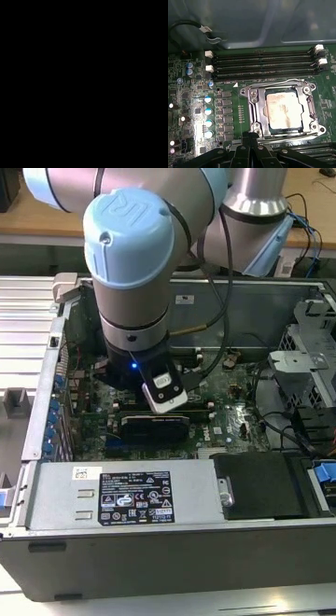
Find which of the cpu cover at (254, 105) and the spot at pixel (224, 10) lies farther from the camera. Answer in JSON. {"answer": "cpu cover at (254, 105)"}
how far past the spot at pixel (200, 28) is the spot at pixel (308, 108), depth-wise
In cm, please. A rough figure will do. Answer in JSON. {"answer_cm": 3}
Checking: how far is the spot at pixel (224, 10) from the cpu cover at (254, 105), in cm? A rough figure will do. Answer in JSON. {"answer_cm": 11}
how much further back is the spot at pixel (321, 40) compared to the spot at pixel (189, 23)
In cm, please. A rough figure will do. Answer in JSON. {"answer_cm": 7}
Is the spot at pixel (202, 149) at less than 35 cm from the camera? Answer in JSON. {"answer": true}
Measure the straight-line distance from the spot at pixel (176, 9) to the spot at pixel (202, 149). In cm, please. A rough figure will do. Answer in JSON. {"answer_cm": 15}
